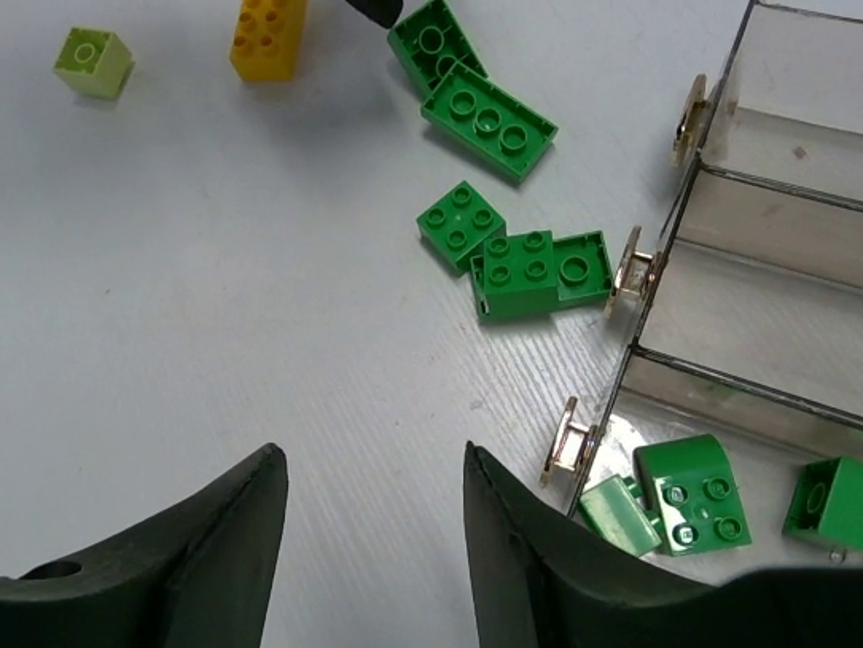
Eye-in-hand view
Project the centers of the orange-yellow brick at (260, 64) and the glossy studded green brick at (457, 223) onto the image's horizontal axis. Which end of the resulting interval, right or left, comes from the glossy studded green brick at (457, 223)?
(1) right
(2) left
1
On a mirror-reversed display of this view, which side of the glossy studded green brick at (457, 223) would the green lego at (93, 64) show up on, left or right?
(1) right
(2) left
1
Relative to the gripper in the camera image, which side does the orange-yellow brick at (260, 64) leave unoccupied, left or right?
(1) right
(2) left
1
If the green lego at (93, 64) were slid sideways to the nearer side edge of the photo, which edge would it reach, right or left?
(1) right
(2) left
2
